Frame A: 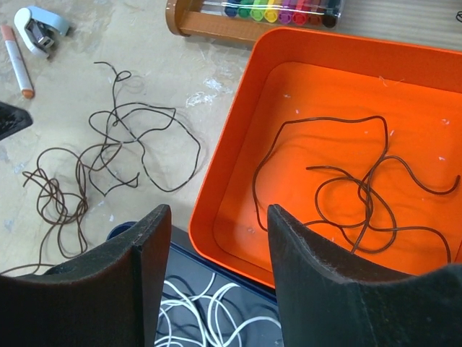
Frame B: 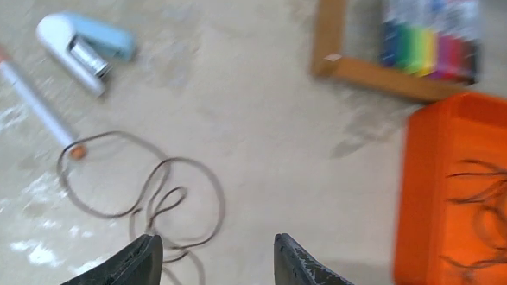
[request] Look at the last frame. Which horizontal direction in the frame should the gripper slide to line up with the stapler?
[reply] Left.
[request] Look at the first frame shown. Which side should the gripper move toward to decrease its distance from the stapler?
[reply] Left.
